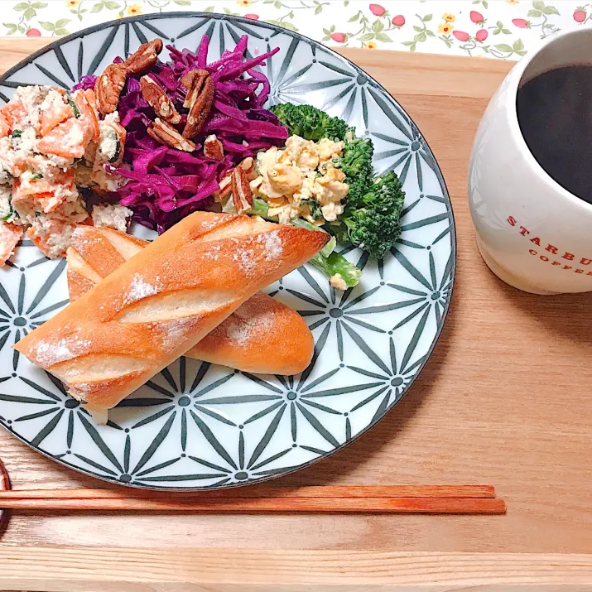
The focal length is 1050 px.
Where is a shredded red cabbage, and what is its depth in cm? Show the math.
Position in the image: (192, 171)
Opposite edges: (131, 208), (275, 49)
Size in the image = √((275 − 131)² + (208 − 49)²) = 215 px
Physical size ≈ 9.3 cm
Distance = focal length × physical size ÷ size in the image = 1050 × 9.3 ÷ 215 = 45.4 cm
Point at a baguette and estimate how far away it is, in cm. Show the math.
Position in the image: (163, 303)
Opposite edges: (49, 370), (320, 231)
Size in the image = √((320 − 49)² + (370 − 231)²) = 305 px
Physical size ≈ 11.9 cm
Distance = focal length × physical size ÷ size in the image = 1050 × 11.9 ÷ 305 = 41.0 cm
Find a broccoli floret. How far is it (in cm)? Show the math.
Position in the image: (373, 217)
Opposite edges: (357, 245), (397, 175)
Size in the image = √((397 − 357)² + (245 − 175)²) = 81 px
Physical size ≈ 3.4 cm
Distance = focal length × physical size ÷ size in the image = 1050 × 3.4 ÷ 81 = 44.1 cm
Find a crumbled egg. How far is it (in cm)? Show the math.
Position in the image: (300, 179)
Opposite edges: (251, 181), (344, 177)
Size in the image = √((344 − 251)² + (181 − 177)²) = 93 px
Physical size ≈ 4.0 cm
Distance = focal length × physical size ÷ size in the image = 1050 × 4.0 ÷ 93 = 45.2 cm
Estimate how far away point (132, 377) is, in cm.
40.5
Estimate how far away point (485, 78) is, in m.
0.50
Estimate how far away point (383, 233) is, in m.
0.44
